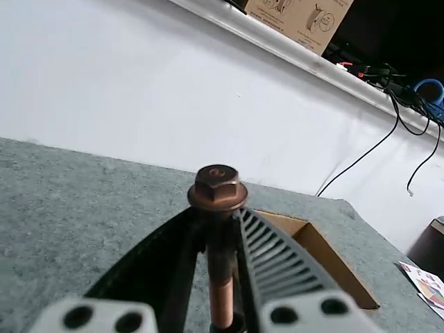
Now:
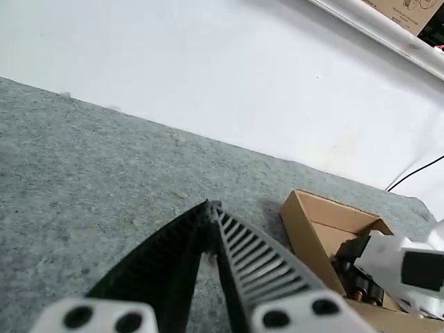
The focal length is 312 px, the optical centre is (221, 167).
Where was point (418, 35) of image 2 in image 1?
[323, 54]
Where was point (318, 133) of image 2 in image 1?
[247, 148]
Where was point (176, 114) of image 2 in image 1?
[102, 142]
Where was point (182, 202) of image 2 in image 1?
[111, 231]
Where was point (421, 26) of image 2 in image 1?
[323, 47]
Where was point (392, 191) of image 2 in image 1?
[321, 196]
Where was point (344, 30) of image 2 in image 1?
[257, 52]
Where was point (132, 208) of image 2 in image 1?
[54, 245]
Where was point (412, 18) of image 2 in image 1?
[315, 40]
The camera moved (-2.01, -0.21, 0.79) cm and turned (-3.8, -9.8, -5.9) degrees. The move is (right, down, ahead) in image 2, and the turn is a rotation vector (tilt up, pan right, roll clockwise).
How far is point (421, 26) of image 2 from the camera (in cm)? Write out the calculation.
Same point in image 1: (323, 47)
Lens distortion: small
With the camera's turn undone = (323, 47) rotated by (3.8, 9.8, 5.9) degrees = (405, 27)
Shift in x = 405 - 421 = -16 px
Pixels from centre = 405 - 221 = 184 px
Depth = (focal length * move right - pixels from centre * move ahead) / shift = (312 * (-2.01) - 184 * 0.79) / (-16) = (-627.12 - 145.36) / (-16) = -772.48 / (-16) = 48.3 cm
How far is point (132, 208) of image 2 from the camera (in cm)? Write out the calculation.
Same point in image 1: (54, 245)
Lens distortion: small
With the camera's turn undone = (54, 245) rotated by (3.8, 9.8, 5.9) degrees = (114, 205)
Shift in x = 114 - 132 = -18 px
Pixels from centre = 114 - 221 = -107 px
Depth = (focal length * move right - pixels from centre * move ahead) / shift = (312 * (-2.01) - (-107) * 0.79) / (-18) = (-627.12 - (-84.53)) / (-18) = -542.59 / (-18) = 30.1 cm
